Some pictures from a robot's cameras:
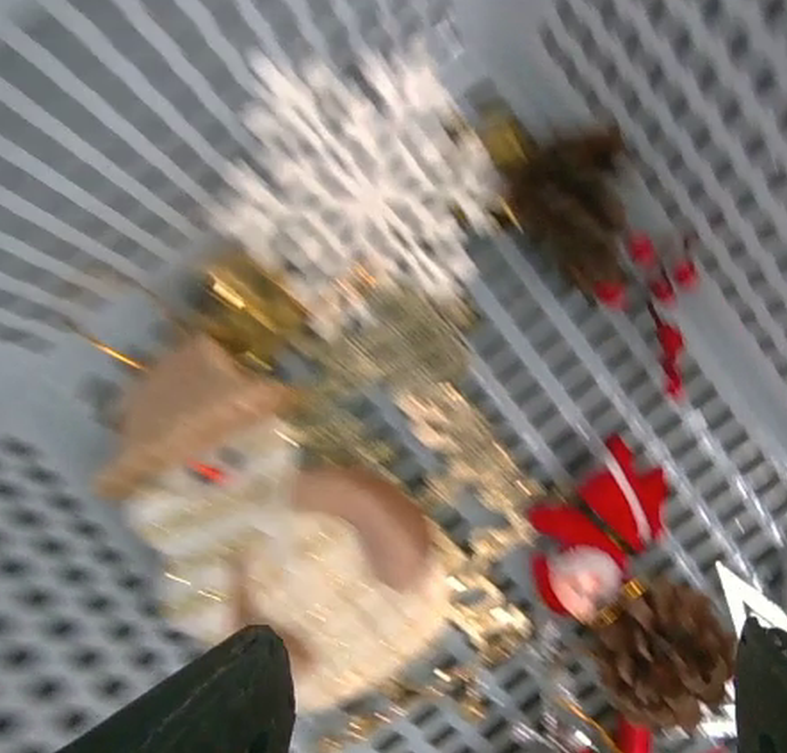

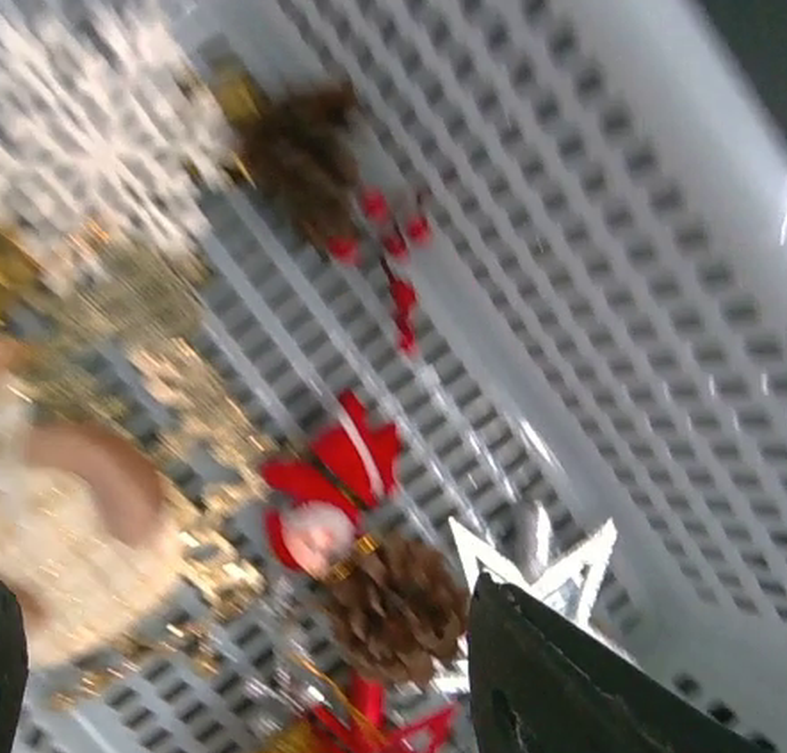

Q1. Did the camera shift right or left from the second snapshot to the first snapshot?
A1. Left

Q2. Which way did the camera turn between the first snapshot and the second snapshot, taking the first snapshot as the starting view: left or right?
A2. Right

